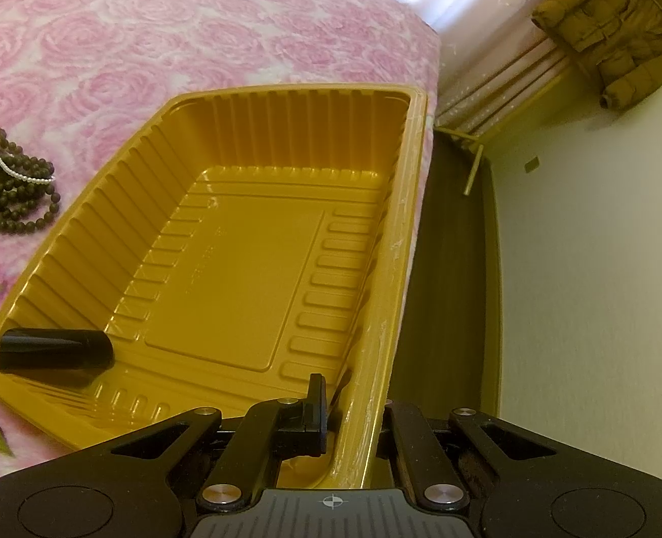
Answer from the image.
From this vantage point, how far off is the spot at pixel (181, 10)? Somewhere near 43.4 cm.
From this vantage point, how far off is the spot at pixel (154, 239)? Somewhere near 23.5 cm.
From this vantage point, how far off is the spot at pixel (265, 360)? Somewhere near 19.6 cm.
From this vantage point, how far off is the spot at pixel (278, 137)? Somewhere near 27.8 cm.
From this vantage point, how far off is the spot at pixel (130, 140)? Somewhere near 23.3 cm.
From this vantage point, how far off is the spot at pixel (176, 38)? Somewhere near 39.5 cm.
